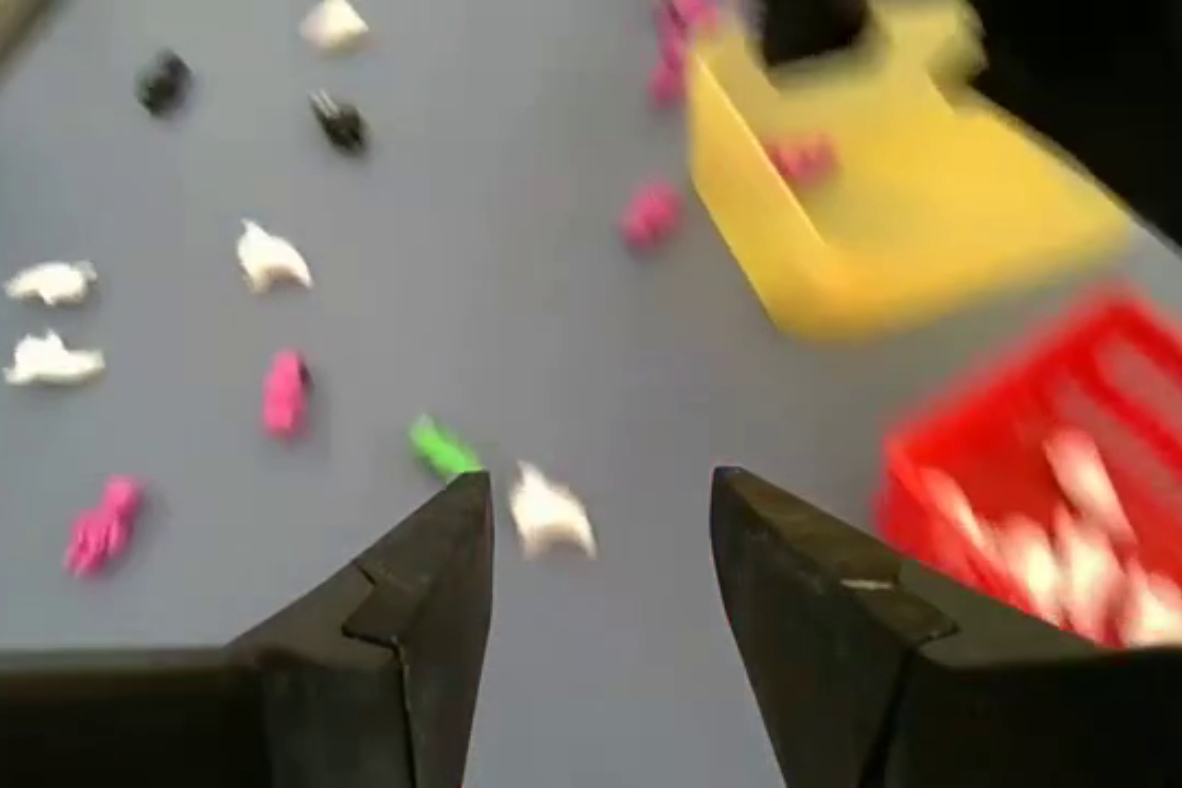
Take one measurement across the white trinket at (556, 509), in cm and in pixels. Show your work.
True span: about 2.5 cm
Edges: (514, 520), (580, 504)
Span in the image = sqrt((580 - 514)^2 + (520 - 504)^2) = 68 px
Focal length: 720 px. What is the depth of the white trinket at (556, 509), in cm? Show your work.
Depth = focal length * true span / span in the image = 720 * 2.5 / 68 = 26.5 cm
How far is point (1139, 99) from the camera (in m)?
0.140
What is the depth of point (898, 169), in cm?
33.8
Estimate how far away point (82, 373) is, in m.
0.298
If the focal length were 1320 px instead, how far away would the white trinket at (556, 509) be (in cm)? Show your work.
Depth = focal length * true span / span in the image = 1320 * 2.5 / 68 = 48.5 cm
